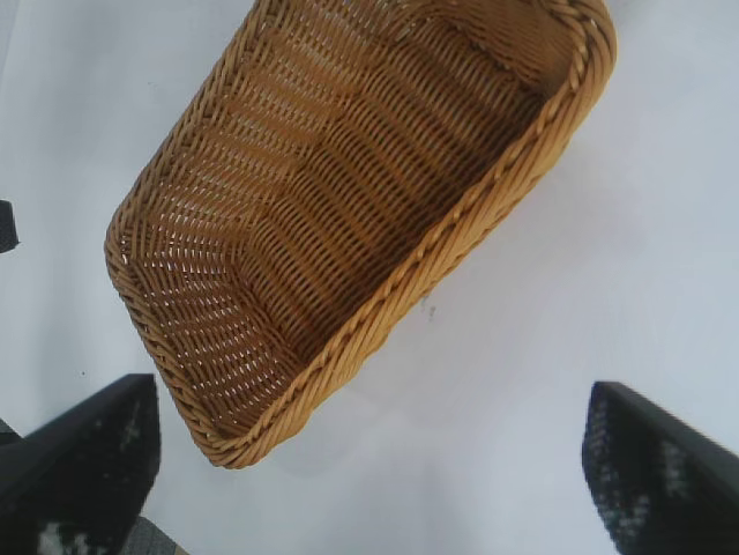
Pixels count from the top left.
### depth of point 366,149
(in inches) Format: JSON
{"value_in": 14.4}

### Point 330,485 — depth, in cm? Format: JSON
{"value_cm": 36.8}

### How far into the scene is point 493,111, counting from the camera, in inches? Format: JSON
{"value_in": 12.8}

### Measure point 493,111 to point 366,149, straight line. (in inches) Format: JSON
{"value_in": 3.2}

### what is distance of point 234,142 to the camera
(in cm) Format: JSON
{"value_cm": 35.4}

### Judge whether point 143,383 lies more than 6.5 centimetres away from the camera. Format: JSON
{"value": true}

